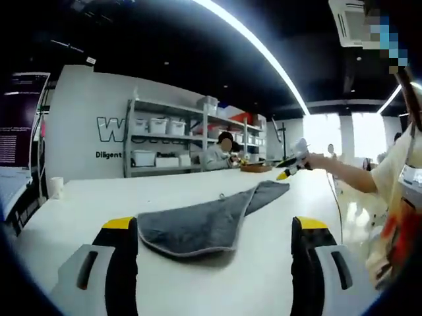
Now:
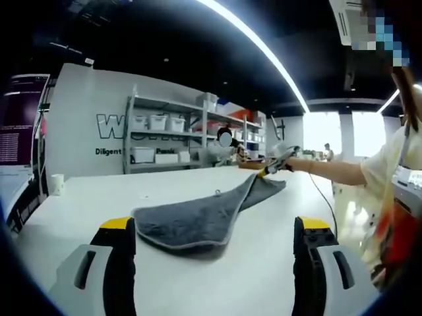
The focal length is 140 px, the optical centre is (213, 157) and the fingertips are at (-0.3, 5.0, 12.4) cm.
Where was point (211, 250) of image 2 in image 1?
[218, 257]
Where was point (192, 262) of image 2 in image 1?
[199, 269]
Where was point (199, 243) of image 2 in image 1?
[205, 249]
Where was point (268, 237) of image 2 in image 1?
[275, 242]
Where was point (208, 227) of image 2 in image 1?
[214, 233]
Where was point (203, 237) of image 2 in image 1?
[209, 243]
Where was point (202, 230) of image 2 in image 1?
[208, 236]
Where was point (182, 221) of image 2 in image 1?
[188, 227]
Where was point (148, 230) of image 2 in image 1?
[153, 237]
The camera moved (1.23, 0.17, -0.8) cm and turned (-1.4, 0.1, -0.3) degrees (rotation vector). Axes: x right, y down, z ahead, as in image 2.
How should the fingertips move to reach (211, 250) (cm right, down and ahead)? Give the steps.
In image 1: (218, 257)
Lens distortion: too large to triangulate
Estimated depth ≈ 21.8 cm
Right of the camera ≈ -0.3 cm
Down from the camera ≈ 17.4 cm
Offset = (right, down, depth) - fingertips = (-0.3, 17.4, 21.8) - (-0.3, 5.0, 12.4) = (0.0, 12.4, 9.4) cm
Between the fingers? no
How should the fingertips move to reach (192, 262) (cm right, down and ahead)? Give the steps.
In image 1: (199, 269)
Lens distortion: too large to triangulate
Estimated depth ≈ 18.3 cm
Right of the camera ≈ -3.5 cm
Down from the camera ≈ 17.5 cm
Offset = (right, down, depth) - fingertips = (-3.5, 17.5, 18.3) - (-0.3, 5.0, 12.4) = (-3.2, 12.5, 5.9) cm
Between the fingers? no
